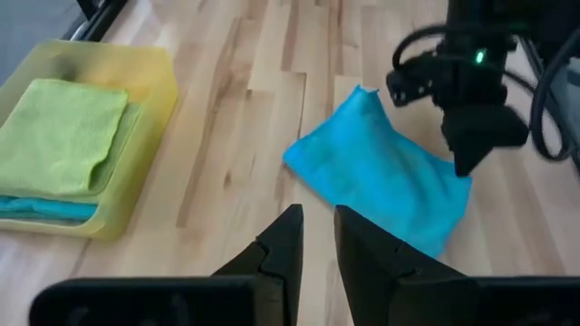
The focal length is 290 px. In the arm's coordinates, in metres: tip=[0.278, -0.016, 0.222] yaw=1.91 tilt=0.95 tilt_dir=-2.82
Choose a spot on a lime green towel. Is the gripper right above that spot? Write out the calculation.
Lime green towel: at (59, 128)
Going straight down, the gripper lands at: (297, 310)
Error right in the picture ≈ -0.279 m
Error up in the picture ≈ 0.181 m
Picture right, in the arm's axes = (cos(yaw), sin(yaw)) = (cos(1.91), sin(1.91)) = (-0.333, 0.943)
Picture up, in the arm's axes = (-sin(yaw), cos(yaw)) = (-0.943, -0.333)
Move = error right · picture right + error up · picture up = -0.279 · (-0.333, 0.943) + 0.181 · (-0.943, -0.333) = (-0.078, -0.323) m
New position = tip + move = (0.278, -0.016) + (-0.078, -0.323) = (0.200, -0.339) m
Length of the move = √((-0.078)² + (-0.323)²) = 0.332 m
Lined up (within 0.02 m)? 0.332 ≥ 0.02, so no
